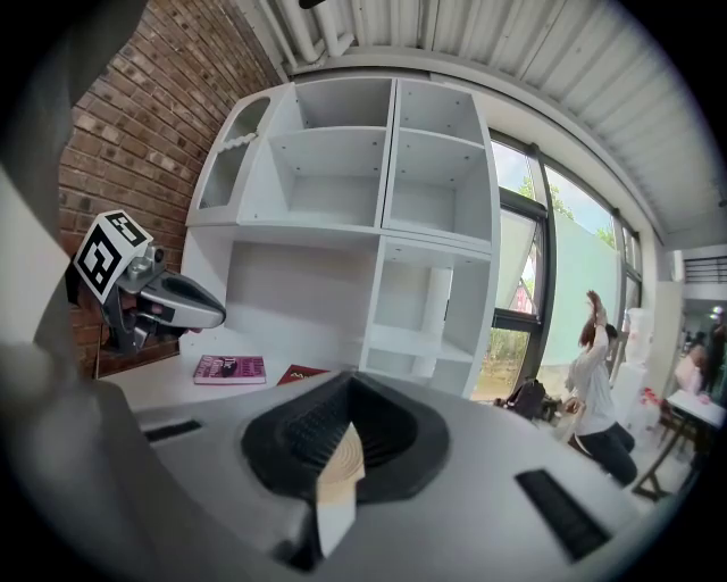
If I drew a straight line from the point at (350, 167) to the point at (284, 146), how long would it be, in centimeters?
25.0
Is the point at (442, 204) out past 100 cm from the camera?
no
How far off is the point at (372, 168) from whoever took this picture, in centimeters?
55.7
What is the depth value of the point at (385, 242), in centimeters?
37.2
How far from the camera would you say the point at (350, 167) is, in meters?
0.567
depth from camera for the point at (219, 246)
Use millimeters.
613
